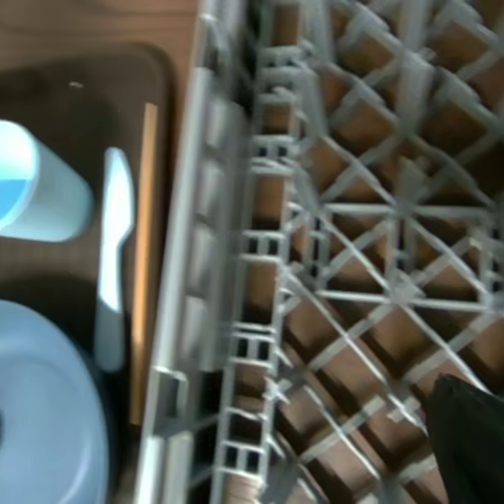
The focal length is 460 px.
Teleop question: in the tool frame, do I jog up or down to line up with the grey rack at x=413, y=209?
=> Move down.
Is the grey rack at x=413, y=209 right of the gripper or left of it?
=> Right, I think.
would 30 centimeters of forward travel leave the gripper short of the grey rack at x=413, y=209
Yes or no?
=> no
